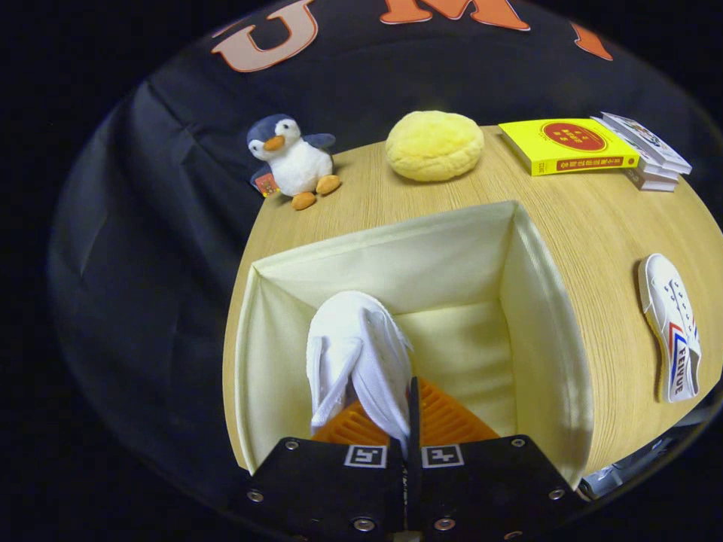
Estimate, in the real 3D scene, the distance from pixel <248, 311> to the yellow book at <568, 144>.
approx. 53.0 cm

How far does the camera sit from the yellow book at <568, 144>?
approx. 25.8 cm

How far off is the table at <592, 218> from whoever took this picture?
approx. 23.7 cm

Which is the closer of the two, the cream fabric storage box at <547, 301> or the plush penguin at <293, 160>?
the cream fabric storage box

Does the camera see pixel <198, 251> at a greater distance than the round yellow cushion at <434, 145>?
yes

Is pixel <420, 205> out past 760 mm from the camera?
no

